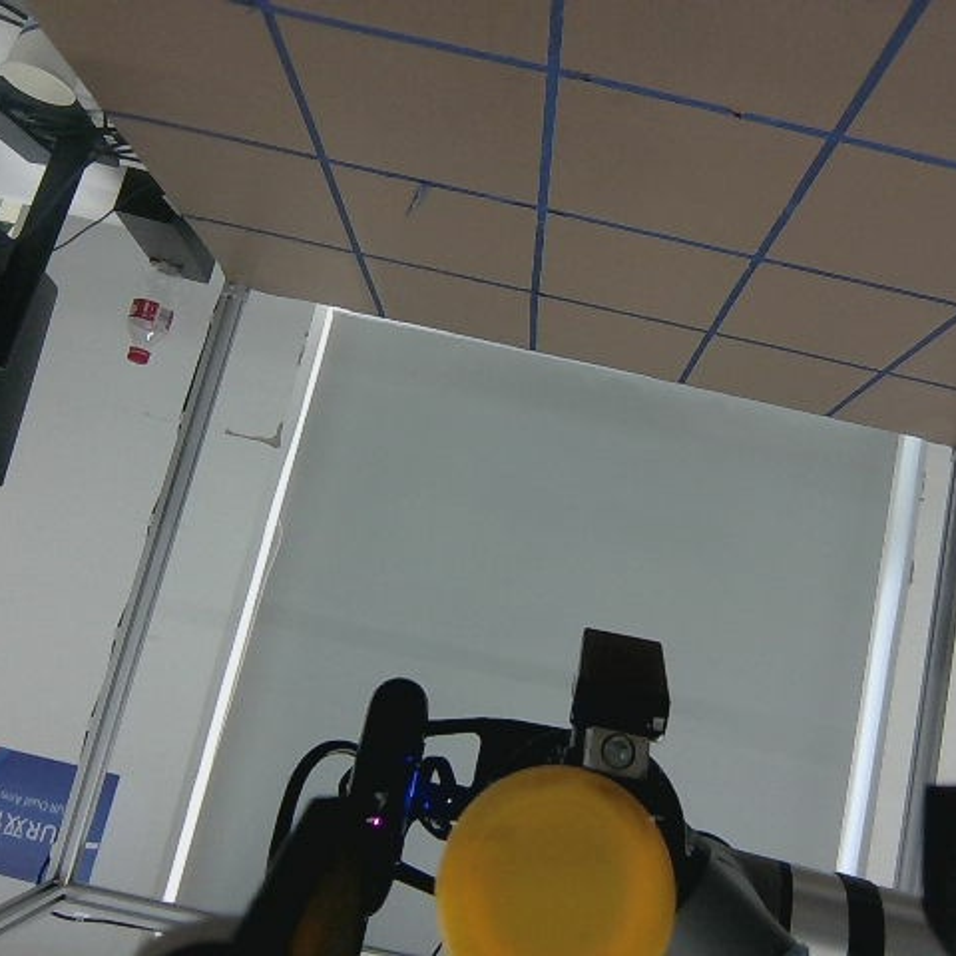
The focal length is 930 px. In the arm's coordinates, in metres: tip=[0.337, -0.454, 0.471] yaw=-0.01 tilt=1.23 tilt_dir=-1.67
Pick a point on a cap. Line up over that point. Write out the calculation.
Cap: pixel (556, 865)
Spot straight below the gripper: above the picture
Offset right in the picture ≈ -0.010 m
Offset up in the picture ≈ -0.156 m
Picture right, in the arm's axes = (cos(yaw), sin(yaw)) = (cos(-0.01), sin(-0.01)) = (1.000, -0.010)
Picture up, in the arm's axes = (-sin(yaw), cos(yaw)) = (0.010, 1.000)
Move = offset right × picture right + offset up × picture up = -0.010 × (1.000, -0.010) + (-0.156) × (0.010, 1.000) = (-0.012, -0.156) m
Target = tip + move = (0.337, -0.454) + (-0.012, -0.156) = (0.325, -0.610) m
Distance to move = √((-0.012)² + (-0.156)²) = 0.156 m
Lined up before moving (within 0.02 m)? 0.156 ≥ 0.02, so no
